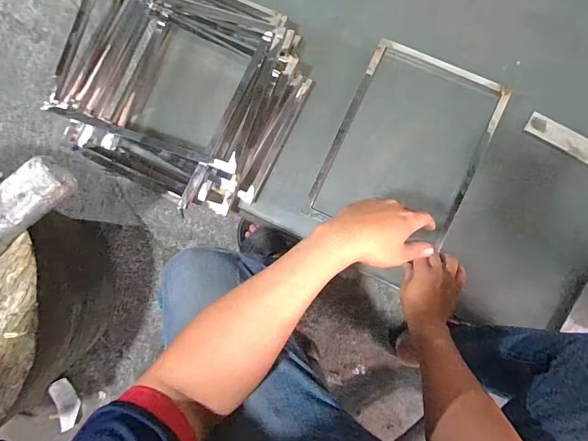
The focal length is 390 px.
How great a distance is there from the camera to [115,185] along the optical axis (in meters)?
0.983

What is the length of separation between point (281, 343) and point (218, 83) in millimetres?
552

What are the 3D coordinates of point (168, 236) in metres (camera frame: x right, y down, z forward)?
(-0.317, 0.042, 0.975)

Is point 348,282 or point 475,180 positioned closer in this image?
point 475,180

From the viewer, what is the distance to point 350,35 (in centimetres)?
73.5

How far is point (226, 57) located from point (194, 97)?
9.8 centimetres

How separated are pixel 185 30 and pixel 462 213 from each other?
62.2cm

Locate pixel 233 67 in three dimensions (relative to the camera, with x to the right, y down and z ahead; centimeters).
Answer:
(-11.8, -29.7, 74.8)

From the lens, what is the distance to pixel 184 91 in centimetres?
76.4

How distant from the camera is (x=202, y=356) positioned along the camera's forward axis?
364mm

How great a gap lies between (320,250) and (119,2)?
0.610 metres

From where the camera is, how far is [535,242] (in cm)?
68.6

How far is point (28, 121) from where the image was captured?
39.50 inches

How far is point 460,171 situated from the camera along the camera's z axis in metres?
0.705

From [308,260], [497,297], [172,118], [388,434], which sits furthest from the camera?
[388,434]

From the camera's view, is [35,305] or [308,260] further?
[35,305]

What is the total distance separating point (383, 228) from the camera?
40.6cm

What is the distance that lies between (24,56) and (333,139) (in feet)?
2.943

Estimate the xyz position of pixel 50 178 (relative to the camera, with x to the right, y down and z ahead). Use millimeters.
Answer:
(-359, -62, 569)

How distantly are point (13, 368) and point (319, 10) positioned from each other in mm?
810

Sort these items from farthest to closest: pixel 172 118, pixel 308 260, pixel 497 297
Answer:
pixel 172 118 > pixel 497 297 > pixel 308 260

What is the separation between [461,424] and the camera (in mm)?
414

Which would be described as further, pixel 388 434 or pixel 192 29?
pixel 388 434
